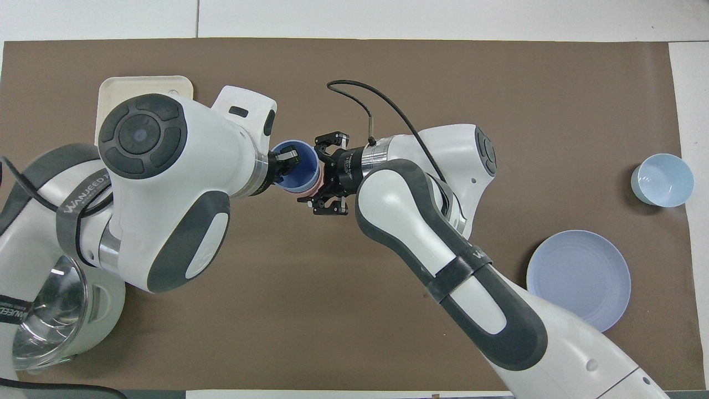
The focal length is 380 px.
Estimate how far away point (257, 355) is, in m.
0.816
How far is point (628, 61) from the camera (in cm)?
88.8
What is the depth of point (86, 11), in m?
0.919
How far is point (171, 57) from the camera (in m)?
0.892
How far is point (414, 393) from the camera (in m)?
0.812
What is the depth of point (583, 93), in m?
0.884
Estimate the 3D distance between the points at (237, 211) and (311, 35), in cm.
44.7
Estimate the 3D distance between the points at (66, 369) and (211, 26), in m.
0.830
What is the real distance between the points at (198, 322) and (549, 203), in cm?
81.8
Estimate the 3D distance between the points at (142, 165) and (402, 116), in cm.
68.6
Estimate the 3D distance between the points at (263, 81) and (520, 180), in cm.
63.7
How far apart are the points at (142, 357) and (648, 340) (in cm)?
108.9
